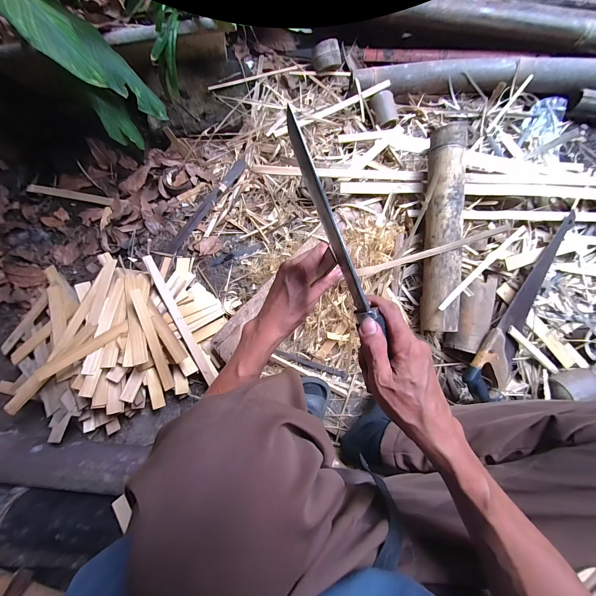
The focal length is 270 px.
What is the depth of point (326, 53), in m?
0.753
